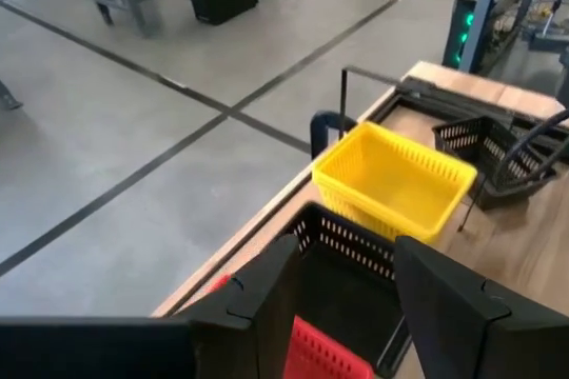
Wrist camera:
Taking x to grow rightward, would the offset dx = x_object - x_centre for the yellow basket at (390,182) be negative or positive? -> positive
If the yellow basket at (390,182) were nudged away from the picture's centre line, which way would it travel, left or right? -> right
